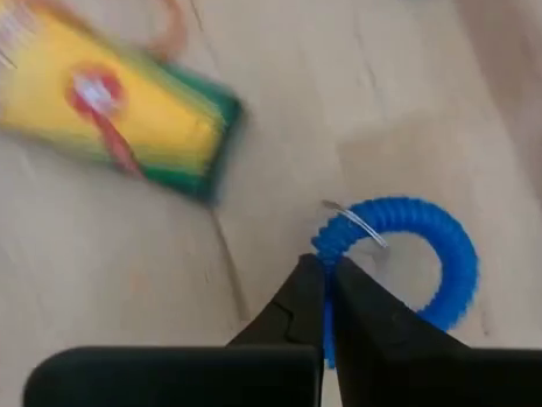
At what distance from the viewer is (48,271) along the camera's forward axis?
0.119 metres

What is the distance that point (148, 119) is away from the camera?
0.106 metres

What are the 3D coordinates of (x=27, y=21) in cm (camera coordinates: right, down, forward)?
(-6.5, -4.9, 10.6)

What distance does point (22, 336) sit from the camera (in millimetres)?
117

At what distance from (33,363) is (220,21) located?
0.404 feet

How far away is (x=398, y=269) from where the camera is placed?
13.1 centimetres

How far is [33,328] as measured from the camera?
118 mm

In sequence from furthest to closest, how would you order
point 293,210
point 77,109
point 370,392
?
point 293,210 > point 77,109 > point 370,392

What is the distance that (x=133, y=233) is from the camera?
4.82 inches

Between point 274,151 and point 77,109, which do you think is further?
point 274,151

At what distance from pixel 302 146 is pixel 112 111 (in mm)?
59

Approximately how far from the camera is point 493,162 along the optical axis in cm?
13.8

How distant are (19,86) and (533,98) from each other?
0.573 feet

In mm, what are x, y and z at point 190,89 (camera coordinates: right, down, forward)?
(-23, -33, 111)

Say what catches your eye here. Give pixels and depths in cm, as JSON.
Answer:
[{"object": "yellow crayon box", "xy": [77, 92], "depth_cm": 10.6}]

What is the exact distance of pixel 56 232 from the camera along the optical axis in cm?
12.0

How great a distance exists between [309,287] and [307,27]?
0.314 ft

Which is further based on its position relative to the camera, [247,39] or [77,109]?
[247,39]
